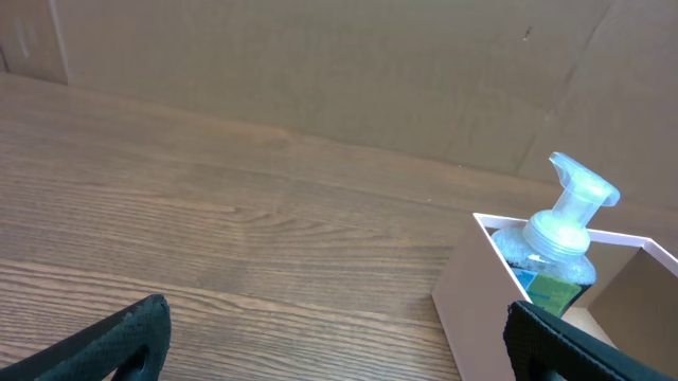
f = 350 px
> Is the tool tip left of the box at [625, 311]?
Yes
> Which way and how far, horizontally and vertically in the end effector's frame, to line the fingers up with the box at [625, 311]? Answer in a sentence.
The in-plane displacement from the gripper axis to the box at [625, 311] amounts to 27.5 cm right and 17.7 cm down.
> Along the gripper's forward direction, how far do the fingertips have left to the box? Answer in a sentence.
The approach depth from the fingertips to the box is about 17.4 cm.
